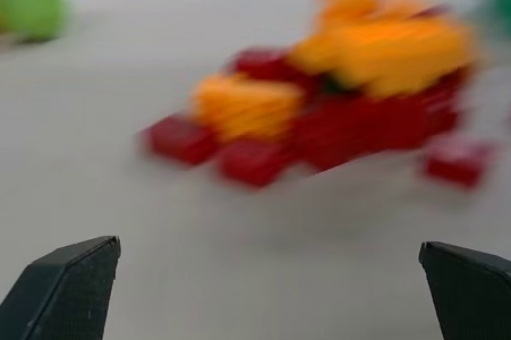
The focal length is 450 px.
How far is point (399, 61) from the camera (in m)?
0.25
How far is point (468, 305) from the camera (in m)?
0.08
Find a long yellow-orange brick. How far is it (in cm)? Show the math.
Location: (241, 107)
Edge pixels: (194, 108), (299, 108)
Size in pixels = 299 - 194 = 105 px
Real size ≈ 6.7 cm
Depth = focal length × real size / size in pixels = 450 × 6.7 / 105 = 28.7 cm
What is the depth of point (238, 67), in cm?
31.8
